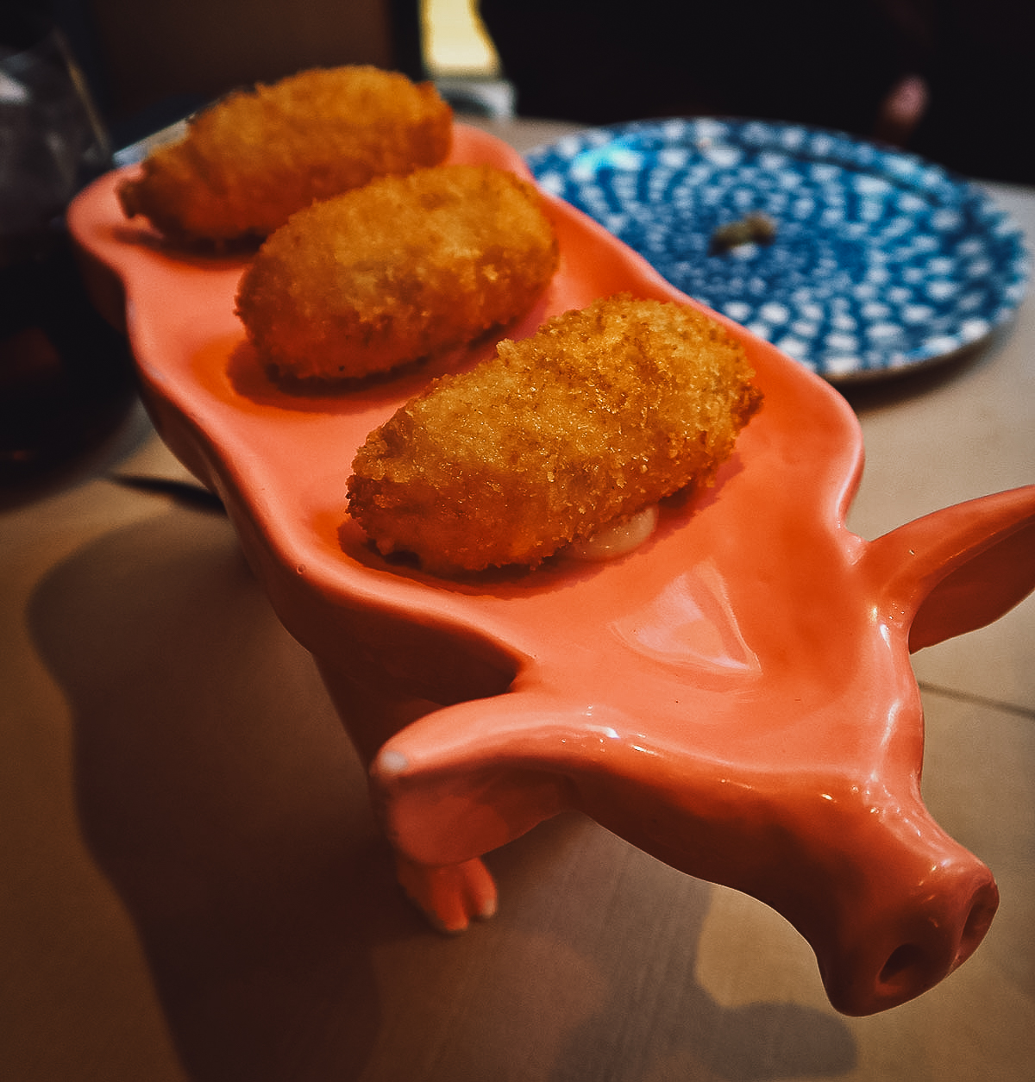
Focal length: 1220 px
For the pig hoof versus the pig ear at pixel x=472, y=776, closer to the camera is the pig ear.
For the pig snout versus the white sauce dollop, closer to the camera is the pig snout.
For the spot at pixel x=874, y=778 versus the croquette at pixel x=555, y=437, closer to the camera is the spot at pixel x=874, y=778.
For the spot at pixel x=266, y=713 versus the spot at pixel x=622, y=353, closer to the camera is the spot at pixel x=622, y=353.
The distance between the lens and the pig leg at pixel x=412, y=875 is 22 cm.
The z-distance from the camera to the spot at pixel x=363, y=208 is 23 cm.
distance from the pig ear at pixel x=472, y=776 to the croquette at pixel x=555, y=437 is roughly 6 cm
